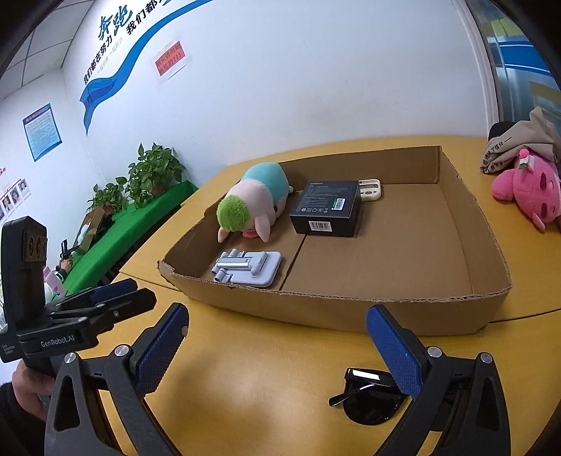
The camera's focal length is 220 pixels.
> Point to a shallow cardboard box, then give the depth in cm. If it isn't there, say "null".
(316, 310), 18.5 centimeters
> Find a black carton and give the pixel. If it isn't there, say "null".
(328, 207)
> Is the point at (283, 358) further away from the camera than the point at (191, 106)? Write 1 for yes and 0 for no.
0
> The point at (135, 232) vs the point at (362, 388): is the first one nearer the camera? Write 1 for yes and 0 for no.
0
